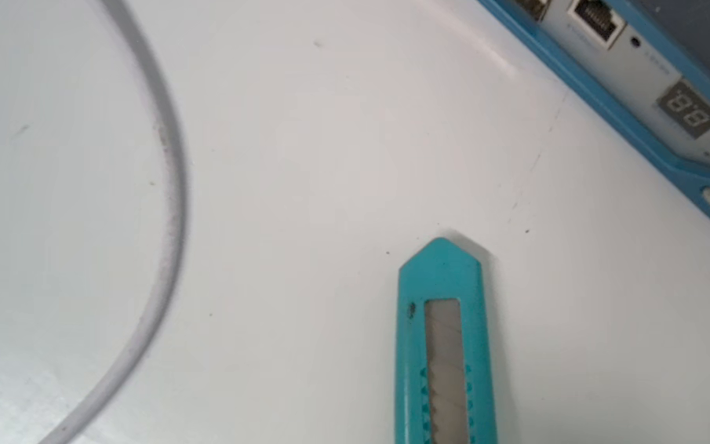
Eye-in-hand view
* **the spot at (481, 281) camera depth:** 148 mm
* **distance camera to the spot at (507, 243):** 157 mm
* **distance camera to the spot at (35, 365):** 160 mm
